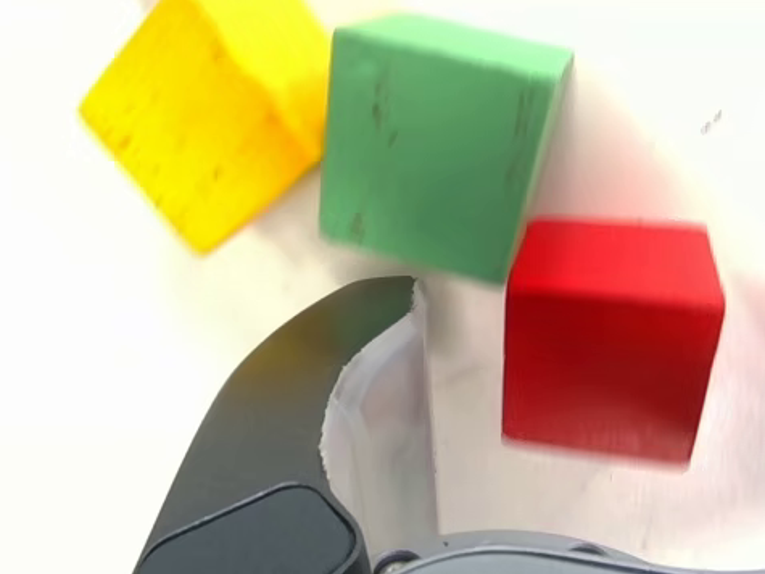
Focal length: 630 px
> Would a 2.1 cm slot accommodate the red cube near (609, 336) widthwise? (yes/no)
no
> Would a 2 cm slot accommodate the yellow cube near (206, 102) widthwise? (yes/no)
no
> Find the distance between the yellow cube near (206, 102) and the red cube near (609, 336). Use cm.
approximately 8.9 cm
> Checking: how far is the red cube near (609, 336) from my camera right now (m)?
approximately 0.121 m
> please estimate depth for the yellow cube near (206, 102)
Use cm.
approximately 12.0 cm
